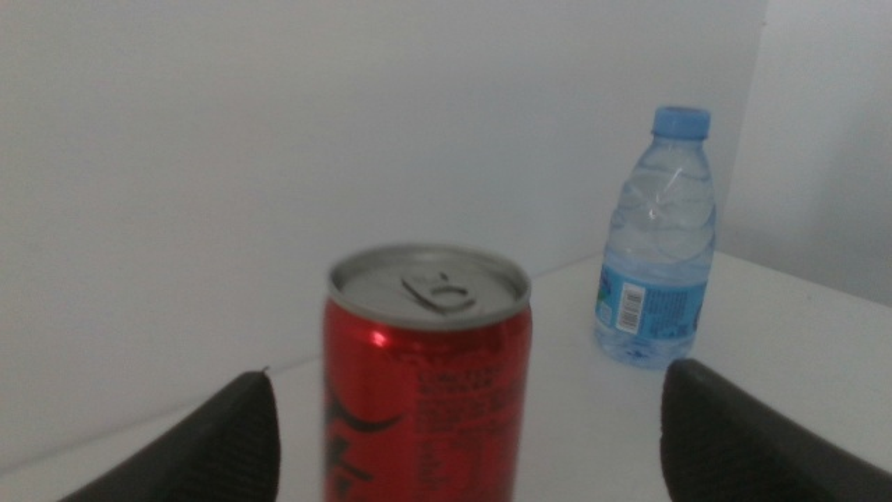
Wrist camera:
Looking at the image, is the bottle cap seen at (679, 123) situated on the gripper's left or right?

right

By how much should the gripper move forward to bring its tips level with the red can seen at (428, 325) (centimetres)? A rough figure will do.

7 centimetres

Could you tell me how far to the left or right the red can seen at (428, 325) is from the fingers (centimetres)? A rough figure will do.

left 1 centimetre

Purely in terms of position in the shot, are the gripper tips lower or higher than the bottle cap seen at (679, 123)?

lower

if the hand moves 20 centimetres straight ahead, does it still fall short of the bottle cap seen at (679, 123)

yes

